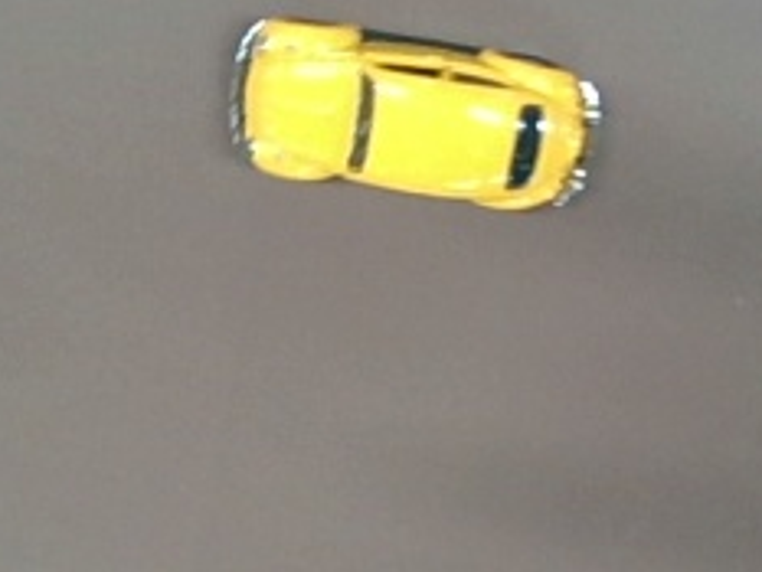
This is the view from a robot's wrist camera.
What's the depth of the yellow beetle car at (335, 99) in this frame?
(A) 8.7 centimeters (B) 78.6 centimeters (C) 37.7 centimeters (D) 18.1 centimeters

C

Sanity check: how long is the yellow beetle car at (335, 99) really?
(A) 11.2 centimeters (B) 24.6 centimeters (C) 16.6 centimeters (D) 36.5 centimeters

A

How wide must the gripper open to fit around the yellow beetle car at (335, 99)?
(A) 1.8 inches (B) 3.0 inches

A

